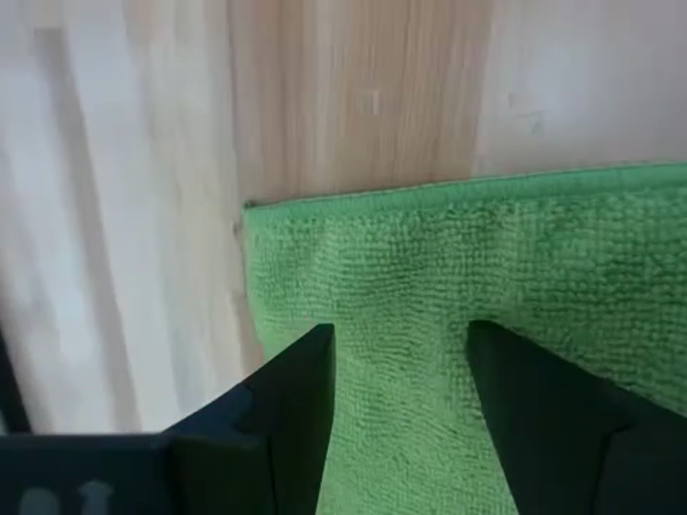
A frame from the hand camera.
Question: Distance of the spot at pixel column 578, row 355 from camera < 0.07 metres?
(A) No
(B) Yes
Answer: A

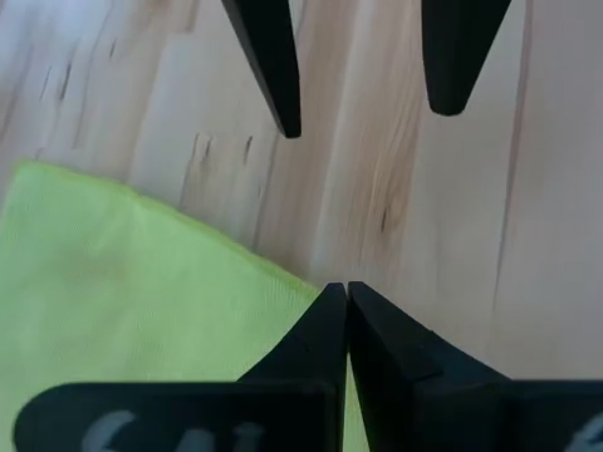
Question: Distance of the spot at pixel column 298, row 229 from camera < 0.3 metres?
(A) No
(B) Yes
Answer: B

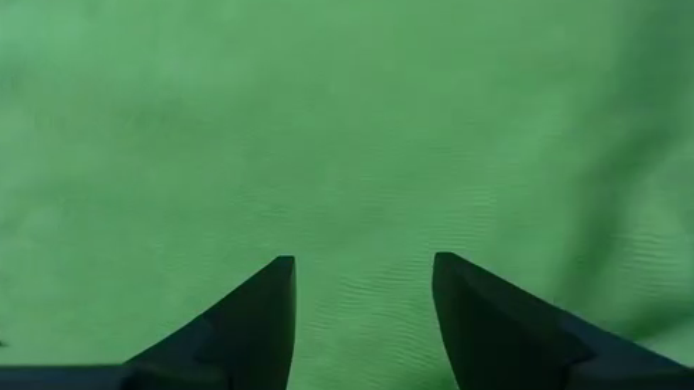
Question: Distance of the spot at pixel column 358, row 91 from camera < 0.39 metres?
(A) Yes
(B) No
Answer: A

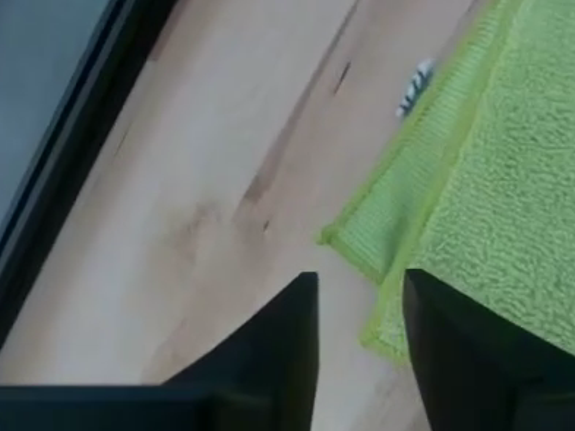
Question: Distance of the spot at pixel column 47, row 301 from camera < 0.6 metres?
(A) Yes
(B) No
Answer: A

